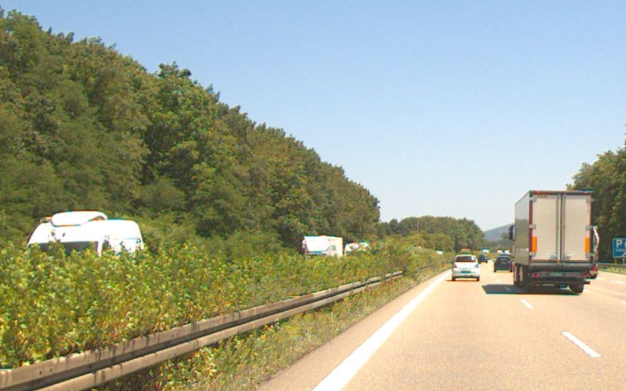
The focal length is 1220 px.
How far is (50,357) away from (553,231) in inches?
1566

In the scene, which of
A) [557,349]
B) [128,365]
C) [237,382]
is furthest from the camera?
[557,349]

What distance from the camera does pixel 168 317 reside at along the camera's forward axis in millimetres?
12363

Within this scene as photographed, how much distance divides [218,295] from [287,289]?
8043 millimetres

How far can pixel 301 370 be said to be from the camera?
16.0m

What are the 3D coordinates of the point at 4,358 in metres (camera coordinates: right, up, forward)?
(-2.22, -1.13, 9.28)

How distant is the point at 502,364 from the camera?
55.1 ft

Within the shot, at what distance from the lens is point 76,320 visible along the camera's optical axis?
32.0ft

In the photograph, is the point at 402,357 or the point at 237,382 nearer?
the point at 237,382

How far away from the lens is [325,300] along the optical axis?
1072 inches

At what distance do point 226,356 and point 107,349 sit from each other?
188 inches

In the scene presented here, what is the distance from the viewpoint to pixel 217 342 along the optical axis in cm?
1629

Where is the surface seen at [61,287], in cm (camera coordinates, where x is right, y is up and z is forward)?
(-191, -68, 975)

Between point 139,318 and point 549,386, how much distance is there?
5205mm

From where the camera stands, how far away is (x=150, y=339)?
1184 cm

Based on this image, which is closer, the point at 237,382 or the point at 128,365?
the point at 128,365

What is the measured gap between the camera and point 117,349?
35.3 ft

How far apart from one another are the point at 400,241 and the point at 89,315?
5280cm

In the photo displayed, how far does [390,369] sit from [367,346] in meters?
3.79

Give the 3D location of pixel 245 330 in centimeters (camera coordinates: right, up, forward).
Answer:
(-92, -177, 1710)

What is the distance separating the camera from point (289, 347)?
18352 millimetres

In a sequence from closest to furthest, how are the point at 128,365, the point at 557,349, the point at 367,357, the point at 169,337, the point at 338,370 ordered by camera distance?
the point at 128,365
the point at 169,337
the point at 338,370
the point at 367,357
the point at 557,349
